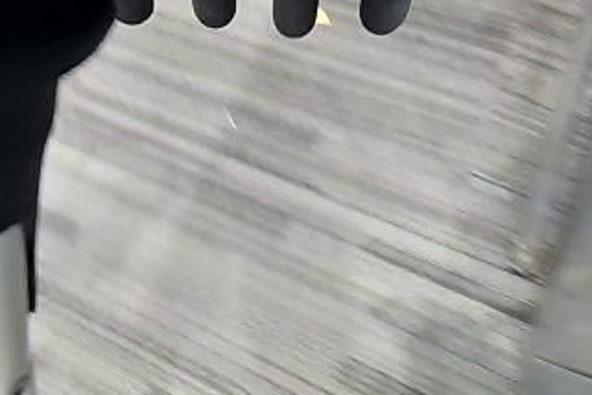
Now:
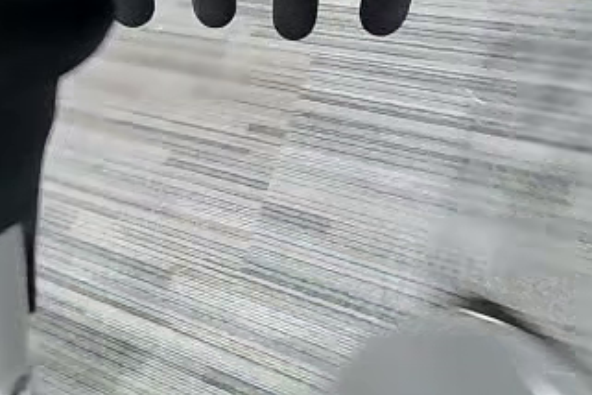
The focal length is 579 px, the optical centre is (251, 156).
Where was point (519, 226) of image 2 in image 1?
[239, 253]
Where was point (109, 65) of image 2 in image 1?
out of view
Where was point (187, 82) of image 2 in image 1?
out of view
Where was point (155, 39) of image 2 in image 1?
out of view
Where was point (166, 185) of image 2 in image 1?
out of view
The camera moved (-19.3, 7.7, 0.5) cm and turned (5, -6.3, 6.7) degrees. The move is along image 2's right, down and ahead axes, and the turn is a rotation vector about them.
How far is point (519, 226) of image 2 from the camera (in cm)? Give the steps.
Same point in image 1: (239, 253)
Lens distortion: small
Without the rotation = (239, 253) rotated by (-5, 6.3, -6.7) degrees = (318, 303)
Parallax in x = 318 - 519 = -201 px
Pixels from centre = 318 - 251 = 67 px
Depth = (focal length * move right - pixels from centre * move ahead) / parallax = (579 * (-19.3) - 67 * 0.5) / (-201) = (-11174.7 - 33.5) / (-201) = -11208.2 / (-201) = 55.8 cm
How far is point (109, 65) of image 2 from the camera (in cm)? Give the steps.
Same point in image 1: out of view, so can't triangulate
Estimated depth: about 82.2 cm
